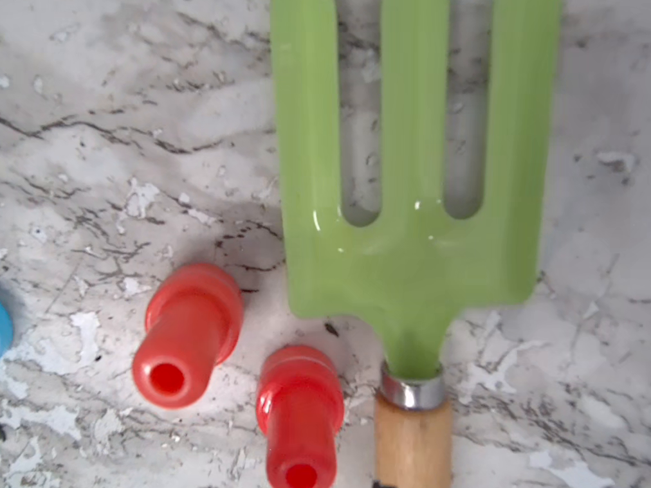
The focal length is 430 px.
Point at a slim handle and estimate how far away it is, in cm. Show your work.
Pixel: (411, 436)
Opposite edges: (377, 476), (450, 477)
Span in pixels = sqrt((450 - 377)**2 + (477 - 476)**2) = 73 px
True span ~ 2.1 cm
Distance = focal length * true span / span in pixels = 430 * 2.1 / 73 = 12.4 cm
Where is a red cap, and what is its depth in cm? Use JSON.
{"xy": [300, 404], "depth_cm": 11.5}
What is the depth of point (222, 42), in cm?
11.0
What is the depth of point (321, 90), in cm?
10.8
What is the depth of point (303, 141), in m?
0.112
